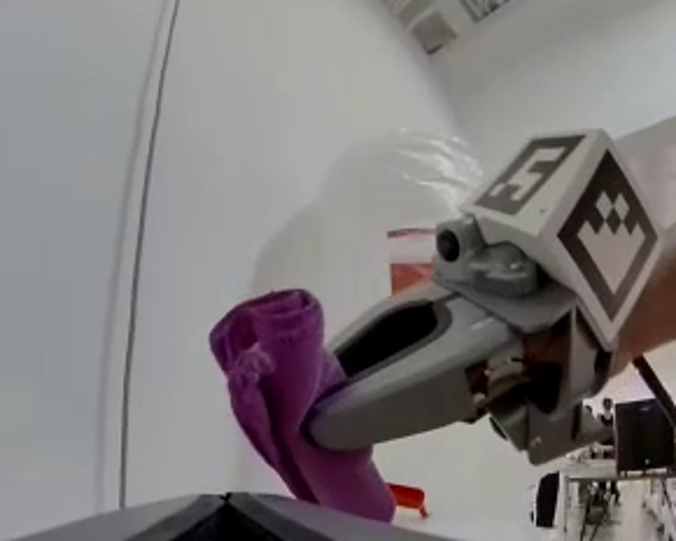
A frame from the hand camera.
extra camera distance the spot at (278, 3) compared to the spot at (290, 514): 76 centimeters
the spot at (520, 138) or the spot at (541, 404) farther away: the spot at (520, 138)
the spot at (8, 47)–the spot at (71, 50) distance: 8 centimeters
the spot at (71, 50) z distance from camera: 33 centimeters
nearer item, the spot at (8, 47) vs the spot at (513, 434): the spot at (513, 434)
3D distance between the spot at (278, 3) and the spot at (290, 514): 110 centimeters
